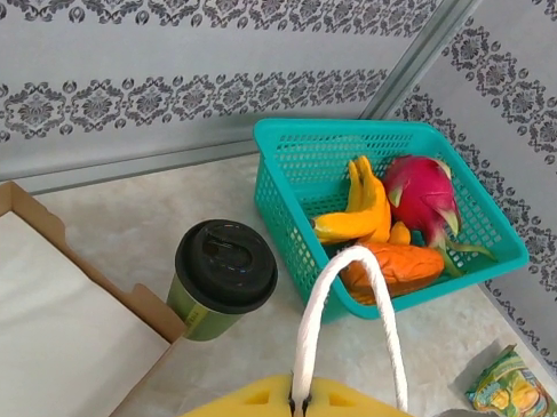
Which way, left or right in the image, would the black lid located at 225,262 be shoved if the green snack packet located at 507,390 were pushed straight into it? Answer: left
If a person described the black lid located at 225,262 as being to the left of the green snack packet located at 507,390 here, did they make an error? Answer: no
